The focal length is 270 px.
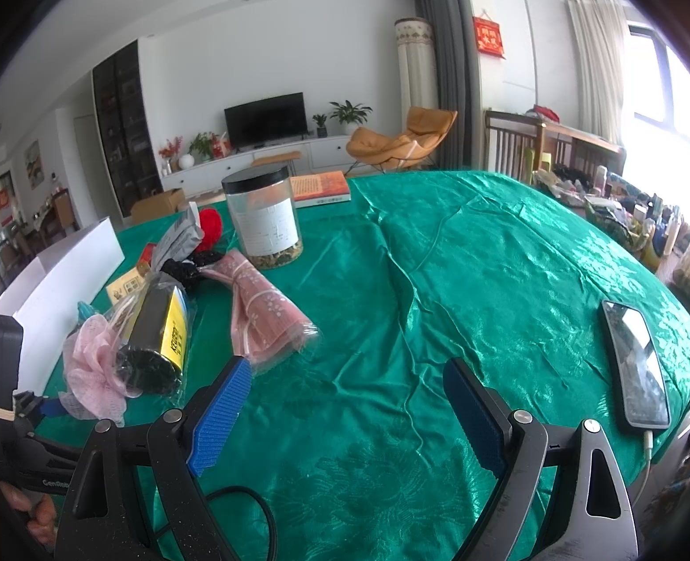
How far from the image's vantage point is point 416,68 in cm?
207.5

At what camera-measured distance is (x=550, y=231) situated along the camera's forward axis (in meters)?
0.369

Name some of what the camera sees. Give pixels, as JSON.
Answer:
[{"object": "pale pink mesh bath pouf", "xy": [90, 368]}, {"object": "clear-wrapped black-and-yellow roll", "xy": [165, 332]}, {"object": "black smartphone", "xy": [637, 368]}]

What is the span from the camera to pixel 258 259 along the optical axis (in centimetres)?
32.4

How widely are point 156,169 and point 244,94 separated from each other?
1323mm

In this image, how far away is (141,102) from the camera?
1.892 m

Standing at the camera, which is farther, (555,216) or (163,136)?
(163,136)

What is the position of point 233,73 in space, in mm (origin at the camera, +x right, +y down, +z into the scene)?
(-1148, -2158, 2084)

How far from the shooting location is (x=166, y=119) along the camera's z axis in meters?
2.177

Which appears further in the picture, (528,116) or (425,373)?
(528,116)

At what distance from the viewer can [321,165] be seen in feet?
8.771

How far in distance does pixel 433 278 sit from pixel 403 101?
9.286 feet

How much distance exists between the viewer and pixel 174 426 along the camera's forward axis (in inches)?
2.41

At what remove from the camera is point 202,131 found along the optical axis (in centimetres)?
237.8

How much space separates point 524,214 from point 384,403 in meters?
0.445

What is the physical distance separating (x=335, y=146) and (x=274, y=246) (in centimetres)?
264.0

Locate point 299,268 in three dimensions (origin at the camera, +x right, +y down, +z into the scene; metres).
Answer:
(-0.056, -0.015, 0.335)

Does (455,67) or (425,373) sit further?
(455,67)
